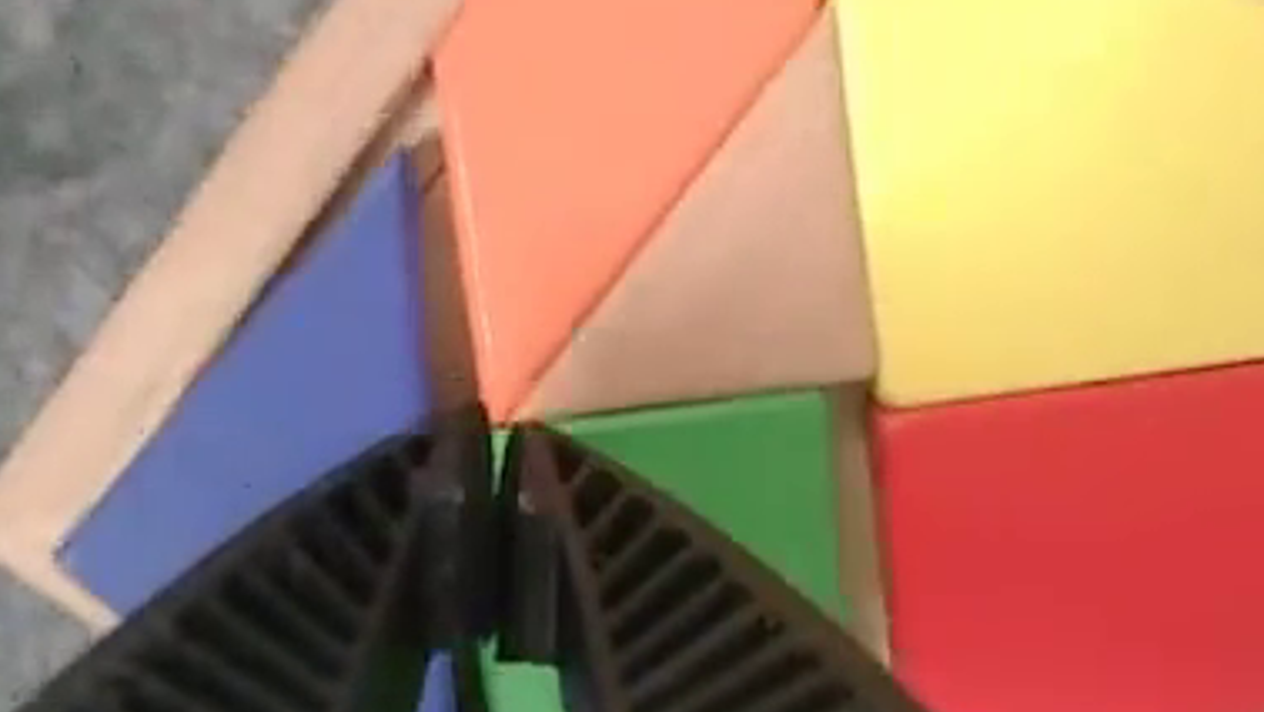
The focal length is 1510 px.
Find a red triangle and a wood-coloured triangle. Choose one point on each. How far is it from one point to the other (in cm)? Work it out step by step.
Red triangle: pixel (1131, 563), depth ≈ 14.1 cm
Wood-coloured triangle: pixel (747, 295), depth ≈ 14.3 cm
Offset across the image ≈ 4.3 cm
Depth offset = 14.3 - 14.1 = 0.2 cm
Distance = sqrt(offset across the image^2 + depth offset^2) = sqrt(4.3^2 + 0.2^2) = 4.3 cm
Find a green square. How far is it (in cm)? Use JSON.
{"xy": [747, 462], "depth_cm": 14.2}
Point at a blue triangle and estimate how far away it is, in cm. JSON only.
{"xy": [316, 379], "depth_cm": 14.5}
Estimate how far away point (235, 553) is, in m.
0.104
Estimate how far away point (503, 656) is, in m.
0.120
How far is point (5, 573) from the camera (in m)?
0.155
